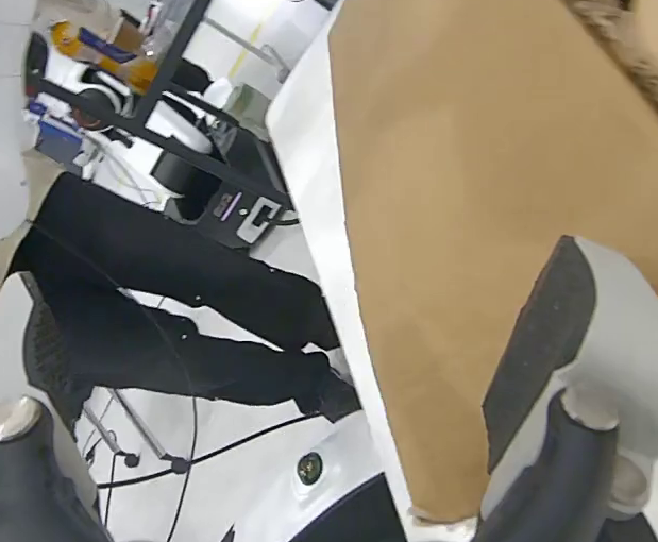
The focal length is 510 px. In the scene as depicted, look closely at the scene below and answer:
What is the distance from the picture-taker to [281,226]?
1903 mm

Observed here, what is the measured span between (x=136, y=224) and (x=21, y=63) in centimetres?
48.5

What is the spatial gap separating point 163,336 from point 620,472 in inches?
38.37

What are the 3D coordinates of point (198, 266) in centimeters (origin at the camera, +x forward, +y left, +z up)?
(102.0, 26.5, -0.1)

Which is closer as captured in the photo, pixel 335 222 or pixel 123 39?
pixel 335 222

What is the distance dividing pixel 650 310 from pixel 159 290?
99.6 cm

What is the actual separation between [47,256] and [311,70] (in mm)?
537

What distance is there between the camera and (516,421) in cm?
8.8

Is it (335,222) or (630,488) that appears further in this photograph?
(335,222)

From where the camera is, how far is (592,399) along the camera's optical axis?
78mm

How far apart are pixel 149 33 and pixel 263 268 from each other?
536 mm

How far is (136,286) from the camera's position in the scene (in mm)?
968

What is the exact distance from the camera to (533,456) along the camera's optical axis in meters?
0.077

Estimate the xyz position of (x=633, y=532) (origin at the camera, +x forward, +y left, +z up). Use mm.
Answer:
(83, -47, -41)

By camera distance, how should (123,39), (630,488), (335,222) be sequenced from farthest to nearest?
(123,39)
(335,222)
(630,488)

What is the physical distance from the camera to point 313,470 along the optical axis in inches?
31.03

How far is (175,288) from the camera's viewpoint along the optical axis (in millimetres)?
1013

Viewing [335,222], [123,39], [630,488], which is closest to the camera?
[630,488]

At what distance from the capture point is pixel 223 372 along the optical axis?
110.0 cm

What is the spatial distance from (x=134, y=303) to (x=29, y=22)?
1.941 ft

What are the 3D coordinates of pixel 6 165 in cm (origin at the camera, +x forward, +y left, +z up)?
(49.8, 33.1, 10.3)

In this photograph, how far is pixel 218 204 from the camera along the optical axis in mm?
1757
